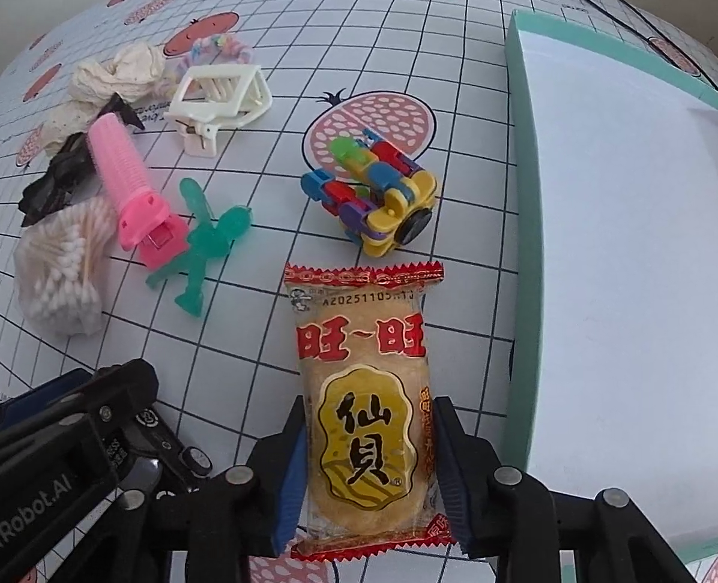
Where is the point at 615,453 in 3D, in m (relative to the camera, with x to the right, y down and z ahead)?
(0.105, 0.065, 0.114)

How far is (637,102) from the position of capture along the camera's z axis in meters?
0.174

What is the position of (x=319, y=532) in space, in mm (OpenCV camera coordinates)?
(-13, 76, 98)

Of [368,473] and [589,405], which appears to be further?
[589,405]

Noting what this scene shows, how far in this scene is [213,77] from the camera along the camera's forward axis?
16.8cm

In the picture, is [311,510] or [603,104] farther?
[603,104]

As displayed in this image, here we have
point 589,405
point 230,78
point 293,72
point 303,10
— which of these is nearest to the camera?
point 589,405

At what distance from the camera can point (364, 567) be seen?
0.111 metres

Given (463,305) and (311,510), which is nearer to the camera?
(311,510)

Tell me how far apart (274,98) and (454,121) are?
0.344 ft

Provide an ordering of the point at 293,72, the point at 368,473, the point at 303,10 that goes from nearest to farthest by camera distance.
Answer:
the point at 368,473
the point at 293,72
the point at 303,10

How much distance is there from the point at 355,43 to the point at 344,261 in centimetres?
16.6

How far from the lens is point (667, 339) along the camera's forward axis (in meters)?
0.126

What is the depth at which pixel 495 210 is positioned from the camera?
156mm

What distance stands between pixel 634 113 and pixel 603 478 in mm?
219

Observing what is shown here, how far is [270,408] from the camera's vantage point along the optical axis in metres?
0.136

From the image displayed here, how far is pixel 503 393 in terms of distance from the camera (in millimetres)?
130

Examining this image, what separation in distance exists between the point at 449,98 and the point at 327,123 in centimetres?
7.0

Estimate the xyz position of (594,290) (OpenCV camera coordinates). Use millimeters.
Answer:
(102, -2, 137)

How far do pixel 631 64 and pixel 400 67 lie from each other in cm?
16.9

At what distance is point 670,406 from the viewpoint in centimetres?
11.6

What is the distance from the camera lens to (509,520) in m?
0.063

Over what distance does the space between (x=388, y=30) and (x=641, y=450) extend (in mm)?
289
